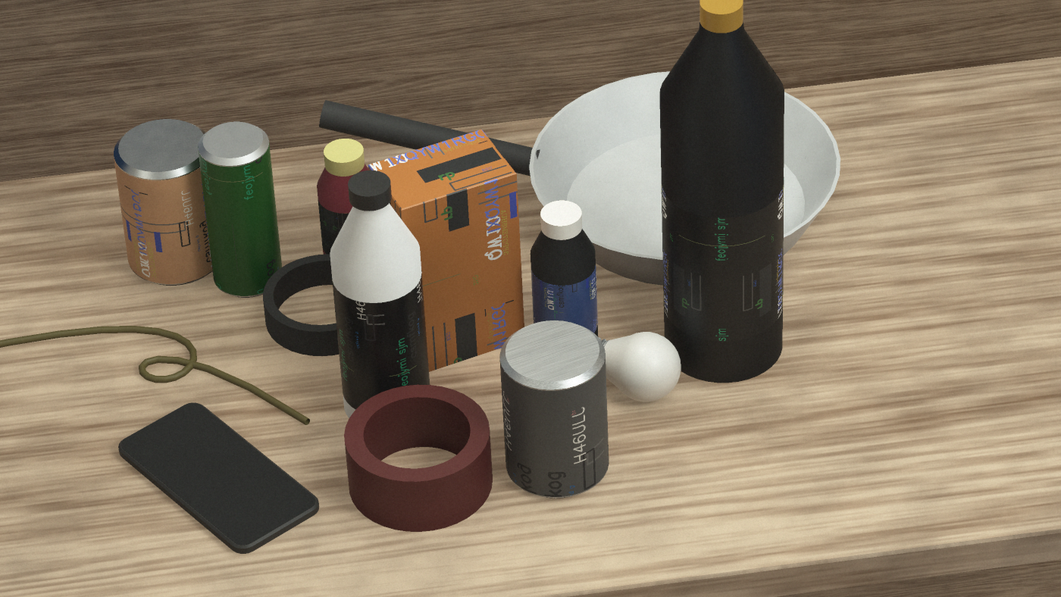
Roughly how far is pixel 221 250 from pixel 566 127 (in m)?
0.304

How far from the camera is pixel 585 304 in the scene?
2.736 meters

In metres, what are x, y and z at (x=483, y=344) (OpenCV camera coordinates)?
(-0.035, 0.034, 2.764)

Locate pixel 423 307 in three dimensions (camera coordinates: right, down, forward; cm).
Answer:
(-7.7, 0.6, 266.8)

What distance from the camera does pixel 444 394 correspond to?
8.741ft

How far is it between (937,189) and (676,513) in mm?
420

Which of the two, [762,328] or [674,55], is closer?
[762,328]

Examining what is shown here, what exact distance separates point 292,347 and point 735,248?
355 millimetres

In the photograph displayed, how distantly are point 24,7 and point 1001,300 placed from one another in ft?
5.727

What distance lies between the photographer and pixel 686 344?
2725 millimetres

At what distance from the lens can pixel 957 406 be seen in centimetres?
270.6

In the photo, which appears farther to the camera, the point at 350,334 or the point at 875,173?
the point at 875,173

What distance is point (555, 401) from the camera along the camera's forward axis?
258.3cm

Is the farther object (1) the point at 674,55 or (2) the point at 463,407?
(1) the point at 674,55

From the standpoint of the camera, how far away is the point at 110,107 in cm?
408.1

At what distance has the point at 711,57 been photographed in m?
2.578

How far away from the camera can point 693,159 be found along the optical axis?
8.565ft

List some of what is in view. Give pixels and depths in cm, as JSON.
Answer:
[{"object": "can", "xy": [239, 207], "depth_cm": 277.2}]
